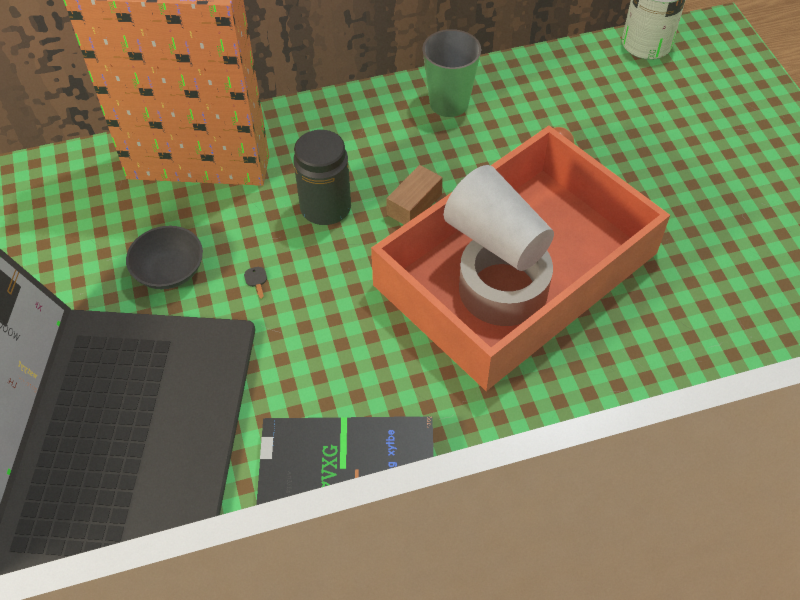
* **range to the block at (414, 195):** 1.24 m.
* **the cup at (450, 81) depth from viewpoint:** 1.30 m.
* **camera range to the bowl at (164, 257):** 1.22 m.
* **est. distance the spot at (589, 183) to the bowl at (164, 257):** 0.55 m.
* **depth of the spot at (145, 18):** 1.07 m.
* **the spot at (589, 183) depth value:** 1.24 m.
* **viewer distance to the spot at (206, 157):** 1.25 m.
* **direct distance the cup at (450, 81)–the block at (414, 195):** 0.18 m.
